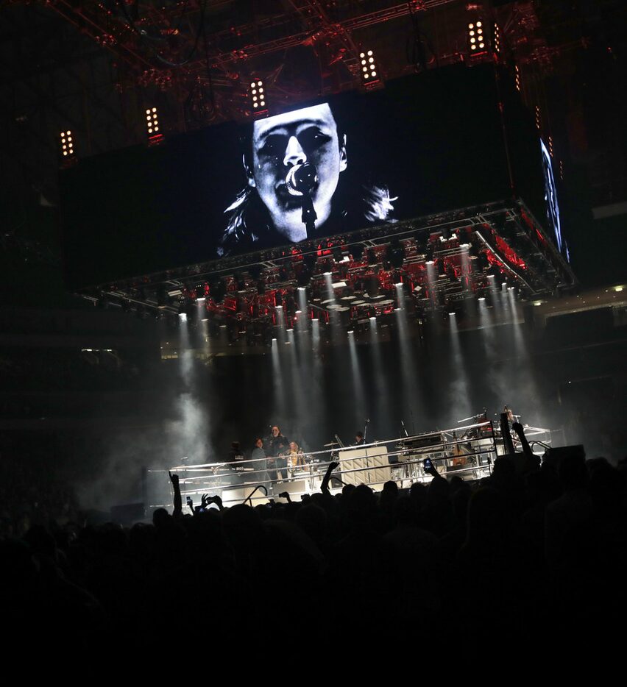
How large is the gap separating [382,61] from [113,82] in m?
5.00

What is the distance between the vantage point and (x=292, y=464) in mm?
15766

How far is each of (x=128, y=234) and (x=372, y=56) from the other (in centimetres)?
459

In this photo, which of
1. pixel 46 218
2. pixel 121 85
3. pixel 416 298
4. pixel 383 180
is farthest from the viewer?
pixel 46 218

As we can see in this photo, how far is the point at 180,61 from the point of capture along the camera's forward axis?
46.3 ft

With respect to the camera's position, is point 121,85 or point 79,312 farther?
point 79,312

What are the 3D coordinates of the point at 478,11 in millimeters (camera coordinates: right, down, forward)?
(2753, -5537, 13484)

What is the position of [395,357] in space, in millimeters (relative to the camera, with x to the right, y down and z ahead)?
(2184, 362, 21531)

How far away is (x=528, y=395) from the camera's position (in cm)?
1972

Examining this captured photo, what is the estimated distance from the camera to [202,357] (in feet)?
75.5

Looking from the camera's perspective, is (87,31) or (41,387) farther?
(41,387)

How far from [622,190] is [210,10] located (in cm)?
939

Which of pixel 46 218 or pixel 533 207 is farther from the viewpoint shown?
pixel 46 218

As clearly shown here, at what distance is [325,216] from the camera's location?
1158 centimetres

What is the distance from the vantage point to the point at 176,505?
861 centimetres

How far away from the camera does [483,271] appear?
48.9 feet

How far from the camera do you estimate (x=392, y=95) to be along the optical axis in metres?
11.4

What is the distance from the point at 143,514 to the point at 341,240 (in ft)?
20.3

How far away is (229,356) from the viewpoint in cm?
2270

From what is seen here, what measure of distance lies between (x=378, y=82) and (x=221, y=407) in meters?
12.9

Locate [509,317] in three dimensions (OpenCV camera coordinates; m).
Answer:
(4.86, -0.65, 20.06)

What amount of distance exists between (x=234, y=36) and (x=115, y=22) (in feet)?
8.14

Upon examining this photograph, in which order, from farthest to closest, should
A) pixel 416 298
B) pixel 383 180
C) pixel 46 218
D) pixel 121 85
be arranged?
pixel 46 218
pixel 416 298
pixel 121 85
pixel 383 180
